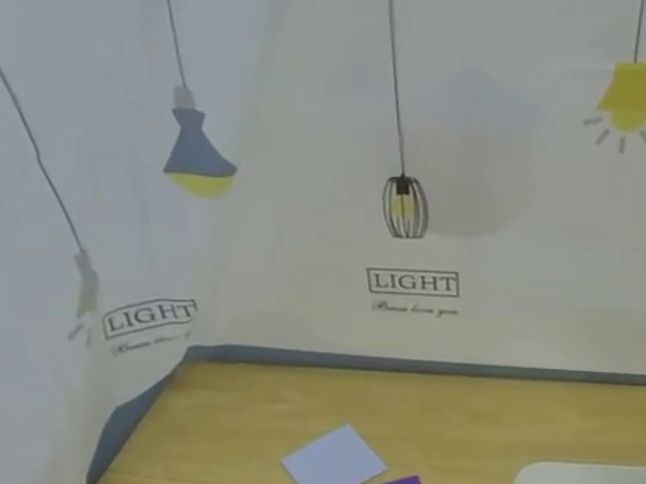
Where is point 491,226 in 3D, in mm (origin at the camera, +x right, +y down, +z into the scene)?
(155, -17, 666)

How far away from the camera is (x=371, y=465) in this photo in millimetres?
673

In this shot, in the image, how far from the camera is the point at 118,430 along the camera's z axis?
30.40 inches

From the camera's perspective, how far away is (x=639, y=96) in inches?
22.23

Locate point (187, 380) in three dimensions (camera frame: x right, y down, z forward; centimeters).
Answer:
(-14.4, 17.1, 84.3)

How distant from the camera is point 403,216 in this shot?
68.4 centimetres

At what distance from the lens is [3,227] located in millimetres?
576

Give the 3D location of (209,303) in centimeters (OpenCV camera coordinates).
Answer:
(-10.7, 6.9, 75.5)

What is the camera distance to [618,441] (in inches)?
25.23

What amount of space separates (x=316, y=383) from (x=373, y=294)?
14.2cm

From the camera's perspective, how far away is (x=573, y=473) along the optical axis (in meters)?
0.569

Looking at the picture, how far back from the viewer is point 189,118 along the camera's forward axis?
643 mm

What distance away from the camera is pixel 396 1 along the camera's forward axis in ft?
1.898
